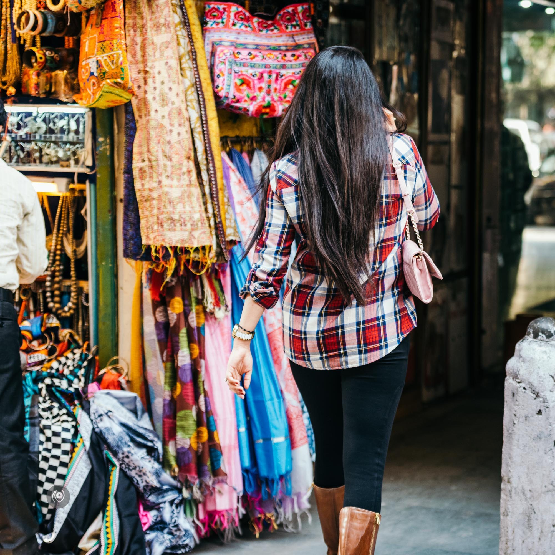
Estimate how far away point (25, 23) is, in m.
6.30
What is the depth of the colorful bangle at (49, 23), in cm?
625.4
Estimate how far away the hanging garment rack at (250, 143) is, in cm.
644.0
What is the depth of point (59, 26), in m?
6.33
